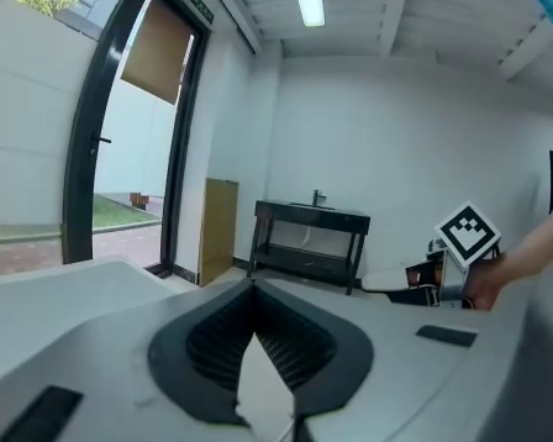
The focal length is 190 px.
Looking through the camera, the spot at pixel (x=327, y=172) is about 6.9 feet away.
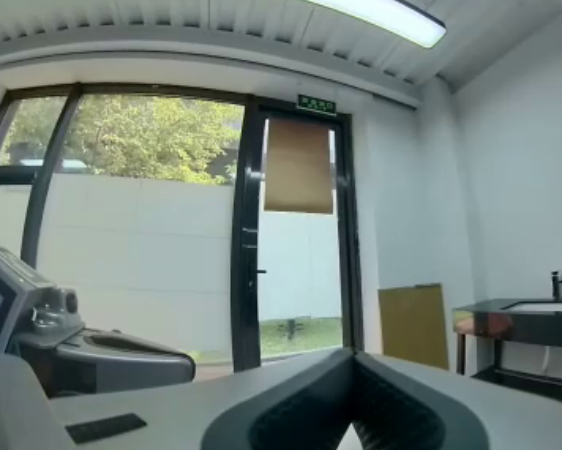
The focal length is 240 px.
Looking through the camera, the spot at pixel (x=261, y=262) is about 6.1 feet away.
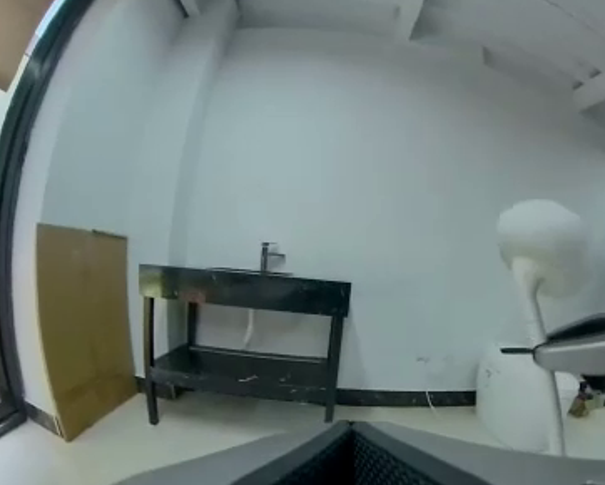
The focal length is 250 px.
Looking through the camera, the spot at pixel (x=408, y=168) is about 5.3 feet away.
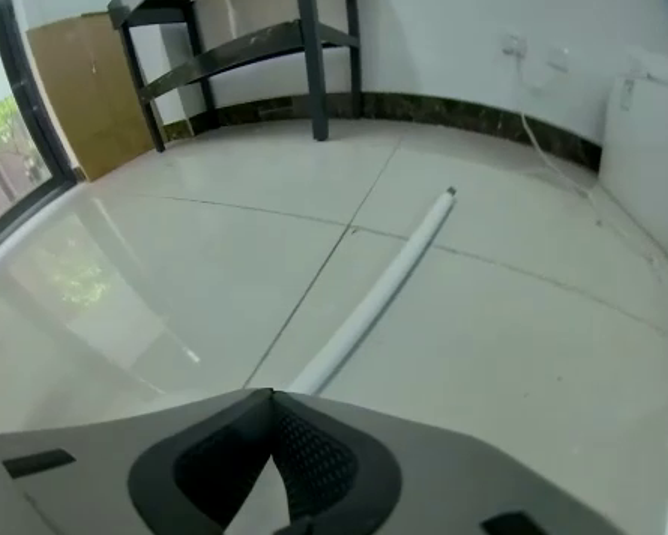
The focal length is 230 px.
Looking through the camera, the spot at pixel (x=367, y=203) is about 1.3 feet away.
